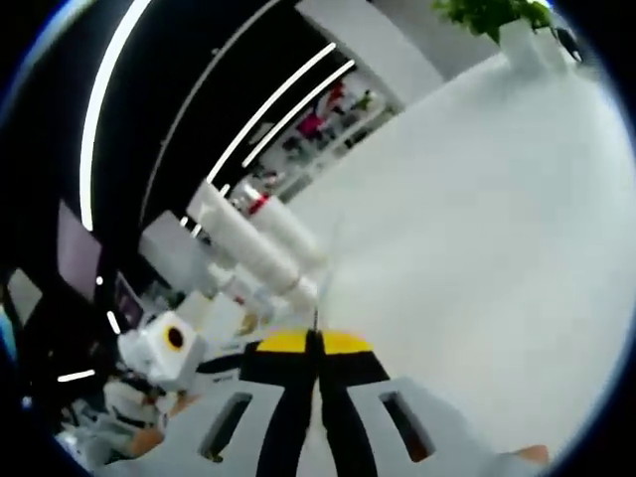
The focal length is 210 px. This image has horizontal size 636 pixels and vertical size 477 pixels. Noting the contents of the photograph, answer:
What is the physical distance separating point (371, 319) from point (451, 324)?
0.261 ft

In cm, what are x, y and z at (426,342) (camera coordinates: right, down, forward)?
(8.0, 7.5, 12.3)

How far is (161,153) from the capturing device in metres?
2.432

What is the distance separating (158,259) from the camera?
3571 mm

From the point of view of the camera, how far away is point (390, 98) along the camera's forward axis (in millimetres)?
2279

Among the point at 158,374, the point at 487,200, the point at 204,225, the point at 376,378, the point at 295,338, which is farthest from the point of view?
the point at 204,225

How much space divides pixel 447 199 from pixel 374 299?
0.541 ft

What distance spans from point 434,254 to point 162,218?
496.3 cm

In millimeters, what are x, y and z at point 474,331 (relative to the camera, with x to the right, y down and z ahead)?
(104, 62, 100)

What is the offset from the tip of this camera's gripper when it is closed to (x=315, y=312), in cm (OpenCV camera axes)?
(-1.2, 3.4, 11.3)

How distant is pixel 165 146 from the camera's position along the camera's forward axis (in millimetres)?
2369

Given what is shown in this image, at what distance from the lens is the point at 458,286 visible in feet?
0.450

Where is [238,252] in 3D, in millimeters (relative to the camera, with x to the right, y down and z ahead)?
(-91, 18, 234)

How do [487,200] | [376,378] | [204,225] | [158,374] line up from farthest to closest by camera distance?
[204,225] → [487,200] → [158,374] → [376,378]

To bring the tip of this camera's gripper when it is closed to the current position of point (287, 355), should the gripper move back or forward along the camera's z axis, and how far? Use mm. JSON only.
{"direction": "back", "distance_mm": 50}

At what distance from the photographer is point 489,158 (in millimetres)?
216

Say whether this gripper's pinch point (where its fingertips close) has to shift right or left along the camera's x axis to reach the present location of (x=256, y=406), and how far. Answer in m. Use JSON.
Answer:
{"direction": "left", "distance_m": 0.029}

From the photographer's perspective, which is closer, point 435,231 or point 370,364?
point 370,364

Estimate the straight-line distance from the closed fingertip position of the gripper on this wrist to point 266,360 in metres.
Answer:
0.063

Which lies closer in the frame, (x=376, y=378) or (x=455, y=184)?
(x=376, y=378)

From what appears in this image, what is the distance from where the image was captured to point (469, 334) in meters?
0.101

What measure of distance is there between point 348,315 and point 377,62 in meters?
2.857

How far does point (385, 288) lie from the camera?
203 mm

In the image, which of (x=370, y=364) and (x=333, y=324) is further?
(x=333, y=324)

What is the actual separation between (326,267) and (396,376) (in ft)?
0.720

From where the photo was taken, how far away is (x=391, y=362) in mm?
130

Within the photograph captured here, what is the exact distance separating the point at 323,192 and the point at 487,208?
23.05 inches
